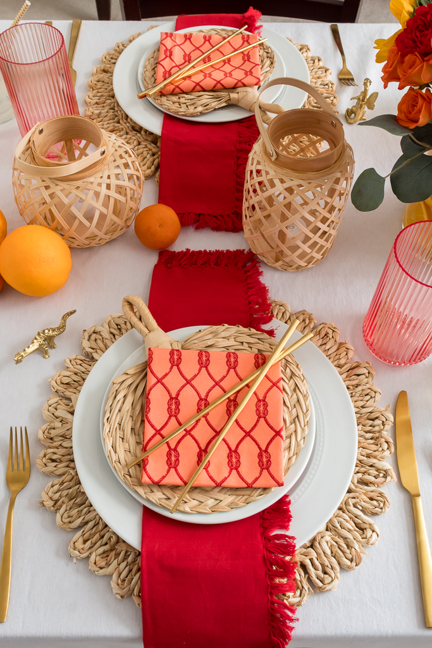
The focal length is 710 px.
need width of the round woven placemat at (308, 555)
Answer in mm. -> 355
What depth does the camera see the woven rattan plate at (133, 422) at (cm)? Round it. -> 69
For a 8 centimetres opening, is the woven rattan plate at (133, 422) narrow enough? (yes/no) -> no
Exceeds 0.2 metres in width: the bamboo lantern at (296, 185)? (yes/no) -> no
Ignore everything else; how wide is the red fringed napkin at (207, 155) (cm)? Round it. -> 11
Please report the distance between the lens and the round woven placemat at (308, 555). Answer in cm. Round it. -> 67
